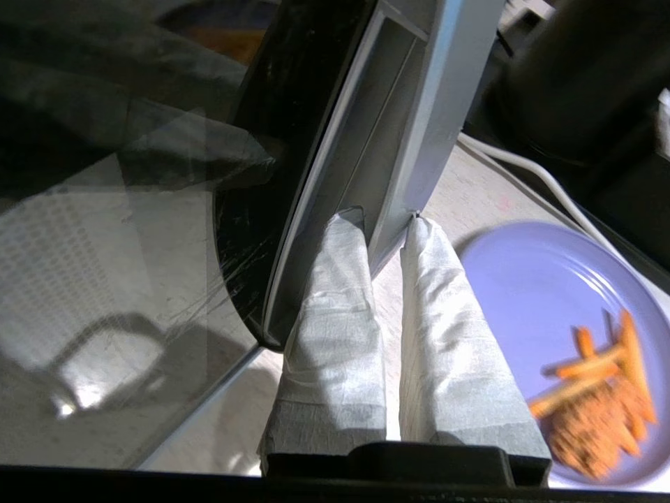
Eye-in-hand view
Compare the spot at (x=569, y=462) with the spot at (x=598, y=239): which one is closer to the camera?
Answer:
spot at (x=569, y=462)
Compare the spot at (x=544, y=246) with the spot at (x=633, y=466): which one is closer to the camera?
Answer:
spot at (x=633, y=466)
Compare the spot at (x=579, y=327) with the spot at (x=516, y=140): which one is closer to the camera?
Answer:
spot at (x=579, y=327)
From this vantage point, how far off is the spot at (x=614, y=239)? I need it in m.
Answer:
0.371
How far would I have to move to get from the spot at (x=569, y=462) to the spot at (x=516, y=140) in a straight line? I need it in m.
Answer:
0.249
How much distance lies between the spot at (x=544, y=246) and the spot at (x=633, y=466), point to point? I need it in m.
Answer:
0.150
